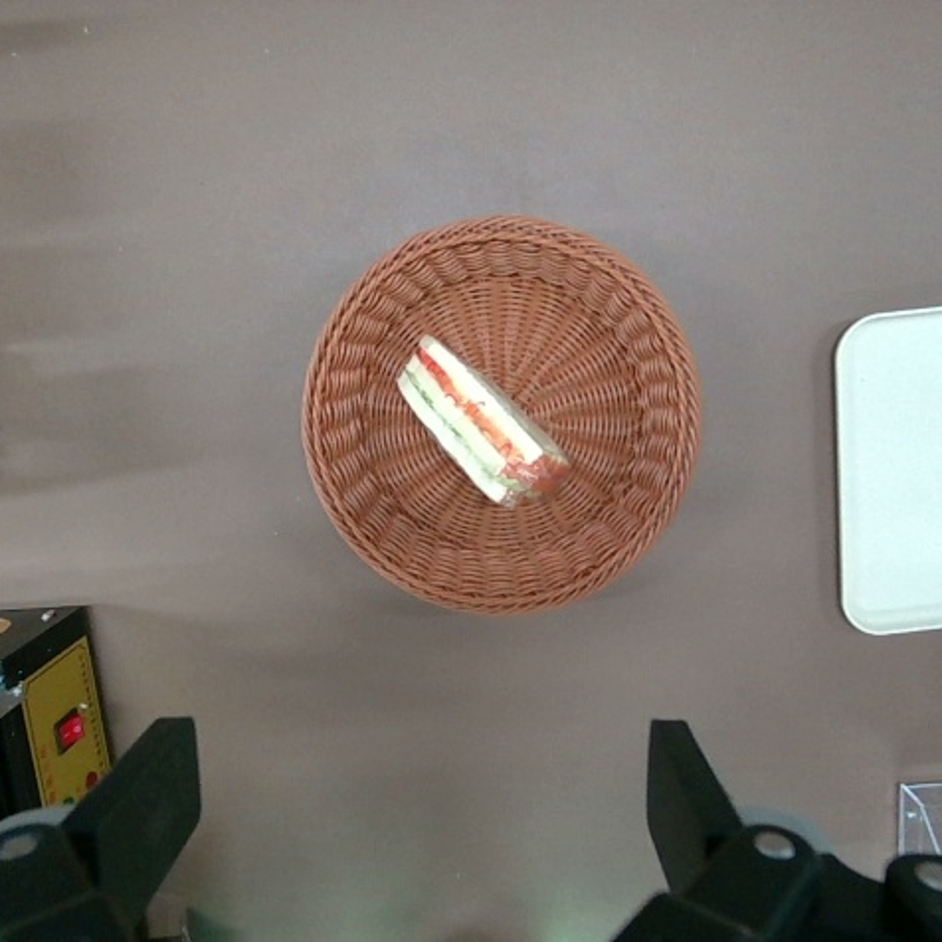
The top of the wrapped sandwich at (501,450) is 5.1 inches above the table.
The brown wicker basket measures 11.4 inches across.
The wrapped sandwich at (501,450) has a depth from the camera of 19.8 inches.
